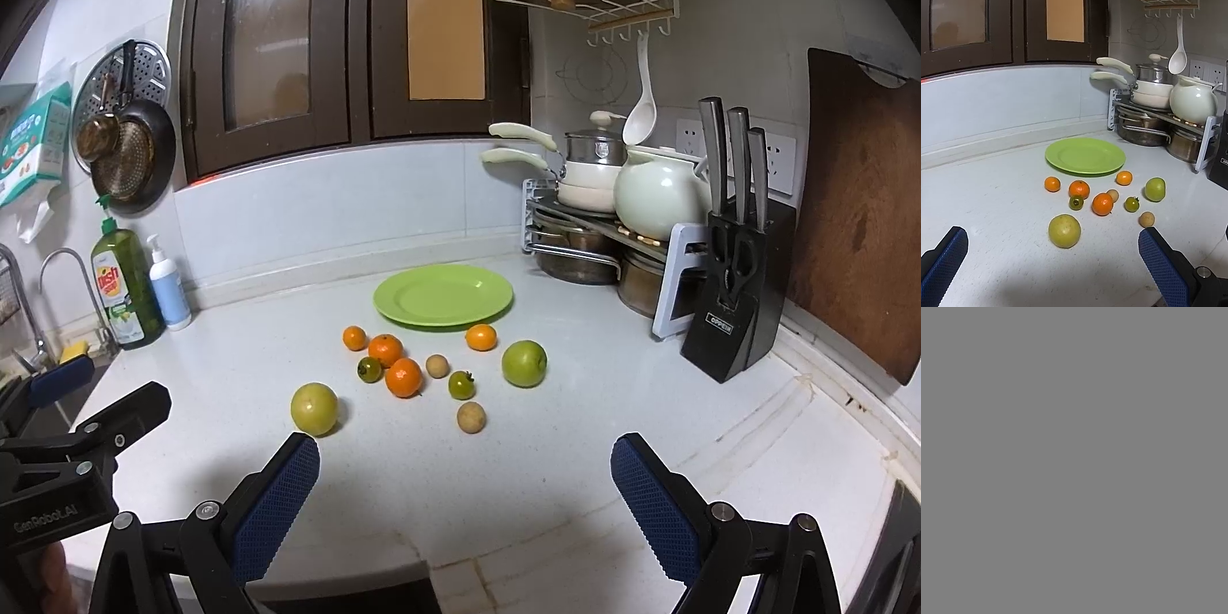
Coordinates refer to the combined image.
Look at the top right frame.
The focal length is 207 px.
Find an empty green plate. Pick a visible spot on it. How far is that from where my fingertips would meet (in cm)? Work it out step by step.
Where the fingertips would meet: pixel (1052, 223), depth ~ 13.1 cm
Empty green plate: pixel (1085, 156), depth ~ 58.1 cm
Ahead = object depth - fingertip depth = 58.1 - 13.1 = 45.0 cm
Right of the fingertips ~ 9.1 cm
Down from the fingertips ~ -7.0 cm
Total distance = sqrt(ahead**2 + right**2 + down**2) = sqrt(45.0**2 + 9.1**2 + (-7.0)**2) = 46.4 cm
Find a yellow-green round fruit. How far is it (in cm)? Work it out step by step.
Pixel: (1065, 230)
Opposite edges: (1052, 219), (1076, 243)
Apparent span = sqrt((1076 - 1052)**2 + (243 - 219)**2) = 34 px
True span ~ 5.2 cm
Distance = focal length * true span / apparent span = 207 * 5.2 / 34 = 31.7 cm
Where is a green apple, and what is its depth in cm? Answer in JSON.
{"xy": [1155, 189], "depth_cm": 38.2}
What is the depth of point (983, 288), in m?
0.238
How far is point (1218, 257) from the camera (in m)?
0.249
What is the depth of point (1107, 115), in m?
0.795
